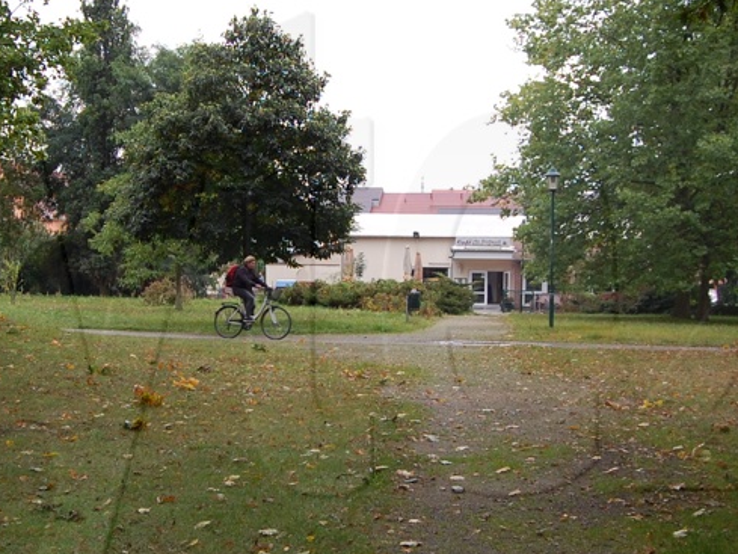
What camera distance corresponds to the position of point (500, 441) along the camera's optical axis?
8.34 metres

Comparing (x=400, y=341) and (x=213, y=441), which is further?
(x=400, y=341)

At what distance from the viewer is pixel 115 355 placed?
12.3m

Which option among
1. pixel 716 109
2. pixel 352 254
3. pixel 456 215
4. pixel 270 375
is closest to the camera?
pixel 270 375

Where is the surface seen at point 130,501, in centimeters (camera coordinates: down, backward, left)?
(145, -621, 154)

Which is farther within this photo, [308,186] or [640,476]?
[308,186]

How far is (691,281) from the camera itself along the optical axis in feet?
104

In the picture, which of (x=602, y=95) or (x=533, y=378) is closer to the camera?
(x=533, y=378)

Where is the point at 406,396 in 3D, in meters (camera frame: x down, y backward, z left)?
(1.27, -10.49, -0.38)

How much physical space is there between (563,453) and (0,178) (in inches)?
1416

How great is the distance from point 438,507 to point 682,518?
150 centimetres

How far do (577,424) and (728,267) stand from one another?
25.1m

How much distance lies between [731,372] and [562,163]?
19.8 m

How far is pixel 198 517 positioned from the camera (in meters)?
6.02

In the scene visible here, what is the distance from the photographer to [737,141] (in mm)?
29096

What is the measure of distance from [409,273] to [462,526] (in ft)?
132

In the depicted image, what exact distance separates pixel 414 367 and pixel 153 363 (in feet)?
11.4

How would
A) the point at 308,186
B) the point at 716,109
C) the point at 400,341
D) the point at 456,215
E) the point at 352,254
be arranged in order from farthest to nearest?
the point at 456,215
the point at 352,254
the point at 716,109
the point at 308,186
the point at 400,341

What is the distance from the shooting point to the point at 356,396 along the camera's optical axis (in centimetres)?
1029

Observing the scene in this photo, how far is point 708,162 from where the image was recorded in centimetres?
2990

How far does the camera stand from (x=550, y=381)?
12.4m

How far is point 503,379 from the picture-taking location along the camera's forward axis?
12.3 m

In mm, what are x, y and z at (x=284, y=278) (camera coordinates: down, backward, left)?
(66, -41156, 3637)
